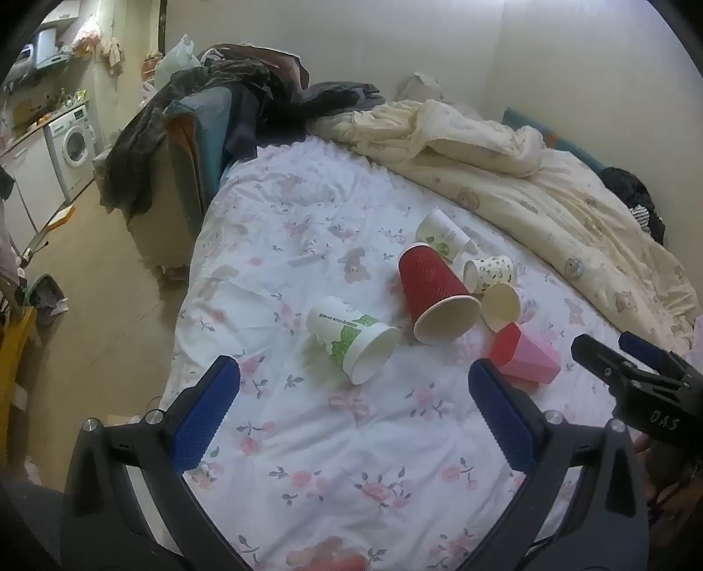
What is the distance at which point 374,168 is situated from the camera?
0.66 meters

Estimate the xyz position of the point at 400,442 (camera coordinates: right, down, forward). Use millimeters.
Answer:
(47, 162, 236)

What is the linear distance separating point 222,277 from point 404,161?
519 millimetres

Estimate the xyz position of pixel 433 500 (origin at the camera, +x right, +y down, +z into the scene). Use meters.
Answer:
(0.077, 0.209, 0.186)

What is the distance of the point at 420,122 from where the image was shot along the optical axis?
0.58 metres

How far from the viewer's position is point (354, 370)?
0.24 metres

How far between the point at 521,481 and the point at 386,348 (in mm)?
229

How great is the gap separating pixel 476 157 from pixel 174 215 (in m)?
0.85

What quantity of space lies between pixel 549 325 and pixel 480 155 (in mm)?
411

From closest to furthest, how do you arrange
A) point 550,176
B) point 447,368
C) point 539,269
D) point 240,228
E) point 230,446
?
point 230,446
point 447,368
point 240,228
point 539,269
point 550,176

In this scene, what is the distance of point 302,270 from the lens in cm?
37.2

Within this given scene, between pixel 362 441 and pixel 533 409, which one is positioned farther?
pixel 362 441

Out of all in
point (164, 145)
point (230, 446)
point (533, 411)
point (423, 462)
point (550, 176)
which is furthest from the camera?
point (550, 176)

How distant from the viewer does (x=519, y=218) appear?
1.593ft

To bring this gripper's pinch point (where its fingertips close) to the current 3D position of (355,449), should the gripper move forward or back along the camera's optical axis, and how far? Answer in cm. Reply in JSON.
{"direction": "forward", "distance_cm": 9.4}

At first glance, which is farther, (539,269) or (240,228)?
(539,269)

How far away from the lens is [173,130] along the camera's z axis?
0.34 metres

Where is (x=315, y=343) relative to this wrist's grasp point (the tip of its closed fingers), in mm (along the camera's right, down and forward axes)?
(-43, 35, 171)

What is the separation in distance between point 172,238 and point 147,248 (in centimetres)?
12.8

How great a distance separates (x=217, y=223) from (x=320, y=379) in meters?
0.33

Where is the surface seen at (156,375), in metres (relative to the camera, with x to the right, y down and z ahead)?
(-0.629, 0.300, 0.659)

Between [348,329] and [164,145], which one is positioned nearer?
[348,329]

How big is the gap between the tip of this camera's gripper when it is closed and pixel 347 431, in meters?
0.16

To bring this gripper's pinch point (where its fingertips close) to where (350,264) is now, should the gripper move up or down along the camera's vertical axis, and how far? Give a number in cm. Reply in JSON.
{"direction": "up", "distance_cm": 6.1}

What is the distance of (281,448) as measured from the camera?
213mm

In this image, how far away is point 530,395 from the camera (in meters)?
0.28

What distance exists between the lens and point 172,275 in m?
0.89
